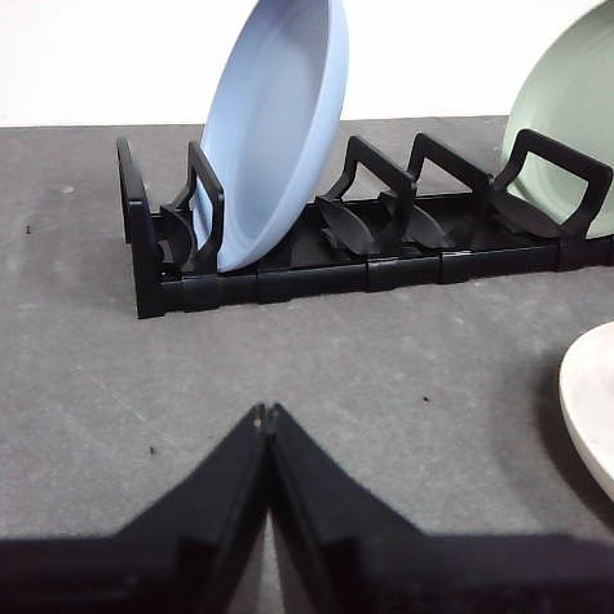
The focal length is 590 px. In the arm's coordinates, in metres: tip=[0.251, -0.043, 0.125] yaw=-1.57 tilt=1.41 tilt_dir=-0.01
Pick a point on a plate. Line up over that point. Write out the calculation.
Plate: pixel (278, 100)
Spot straight below the gripper: below the picture
Gap right in the picture ≈ 0.008 m
Gap up in the picture ≈ 0.326 m
Picture right, in the arm's axes = (cos(yaw), sin(yaw)) = (cos(-1.57), sin(-1.57)) = (0.001, -1.000)
Picture up, in the arm's axes = (-sin(yaw), cos(yaw)) = (1.000, 0.001)
Move = gap right × picture right + gap up × picture up = 0.008 × (0.001, -1.000) + 0.326 × (1.000, 0.001) = (0.326, -0.008) m
Target = tip + move = (0.251, -0.043) + (0.326, -0.008) = (0.577, -0.051) m
Distance to move = √(0.326² + (-0.008)²) = 0.326 m
Lined up to begin with (within 0.02 m)? 0.326 ≥ 0.02, so no
